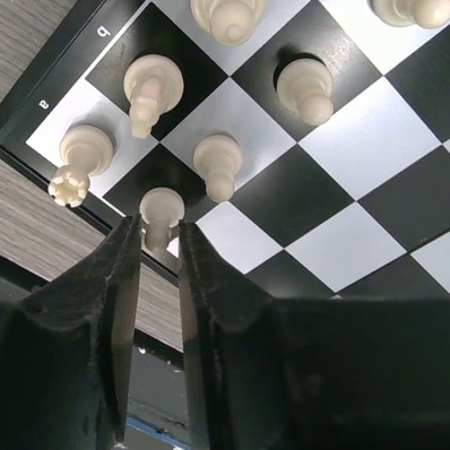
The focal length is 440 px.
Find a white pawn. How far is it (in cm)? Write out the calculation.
Pixel: (163, 206)
Edge pixels: (144, 242), (171, 190)
Span in pixels = √((171 − 144)² + (242 − 190)²) = 59 px
Real span ≈ 2.1 cm
Depth = focal length × real span ÷ span in pixels = 440 × 2.1 ÷ 59 = 15.7 cm
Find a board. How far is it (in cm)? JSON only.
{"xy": [345, 150], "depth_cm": 14.2}
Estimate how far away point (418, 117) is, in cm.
13.3
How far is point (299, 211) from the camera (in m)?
0.16
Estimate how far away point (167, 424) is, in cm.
26.7
